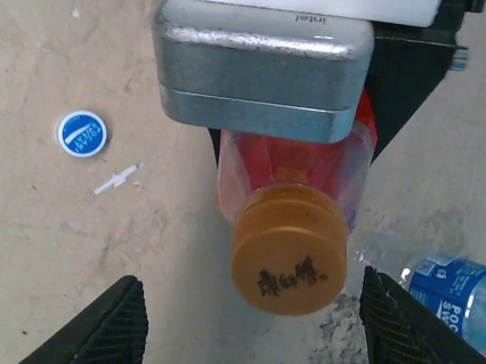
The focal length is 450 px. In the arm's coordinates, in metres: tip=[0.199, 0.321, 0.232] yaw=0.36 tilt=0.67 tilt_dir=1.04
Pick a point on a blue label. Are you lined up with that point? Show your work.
Blue label: pixel (445, 278)
Spot straight below the gripper: (230, 281)
Offset right in the image ≈ 0.240 m
Offset up in the image ≈ -0.087 m
Image right, in the arm's axes = (cos(yaw), sin(yaw)) = (cos(0.36), sin(0.36)) = (0.936, 0.352)
Image up, in the arm's axes = (-sin(yaw), cos(yaw)) = (-0.352, 0.936)
Move = offset right · image right + offset up · image up = 0.240 · (0.936, 0.352) + (-0.087) · (-0.352, 0.936) = (0.255, 0.003) m
Goal = tip + move = (0.199, 0.321) + (0.255, 0.003) = (0.454, 0.324) m
Length of the move = √(0.255² + 0.003²) = 0.255 m
Lined up (within 0.02 m)? 0.255 ≥ 0.02, so no
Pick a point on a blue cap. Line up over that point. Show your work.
Blue cap: pixel (82, 130)
Spot straight below the gripper: (230, 281)
Offset right in the image ≈ 0.005 m (as if seen from straight overhead; perspective puts the point's pixel left of the landing spot)
Offset up in the image ≈ 0.028 m
Image right, in the arm's axes = (cos(yaw), sin(yaw)) = (cos(0.36), sin(0.36)) = (0.936, 0.352)
Image up, in the arm's axes = (-sin(yaw), cos(yaw)) = (-0.352, 0.936)
Move = offset right · image right + offset up · image up = 0.005 · (0.936, 0.352) + 0.028 · (-0.352, 0.936) = (-0.005, 0.028) m
Goal = tip + move = (0.199, 0.321) + (-0.005, 0.028) = (0.194, 0.349) m
Length of the move = √((-0.005)² + 0.028²) = 0.028 m
Lined up before the move (within 0.02 m)? 0.028 ≥ 0.02, so no
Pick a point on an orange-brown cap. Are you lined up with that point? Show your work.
Orange-brown cap: pixel (290, 233)
Spot straight below the gripper: (230, 281)
Offset right in the image ≈ 0.011 m
Offset up in the image ≈ 0.012 m
Image right, in the arm's axes = (cos(yaw), sin(yaw)) = (cos(0.36), sin(0.36)) = (0.936, 0.352)
Image up, in the arm's axes = (-sin(yaw), cos(yaw)) = (-0.352, 0.936)
Move = offset right · image right + offset up · image up = 0.011 · (0.936, 0.352) + 0.012 · (-0.352, 0.936) = (0.006, 0.015) m
Goal = tip + move = (0.199, 0.321) + (0.006, 0.015) = (0.205, 0.336) m
Length of the move = √(0.006² + 0.015²) = 0.016 m
Lined up (within 0.02 m)? 0.016 < 0.02, so yes
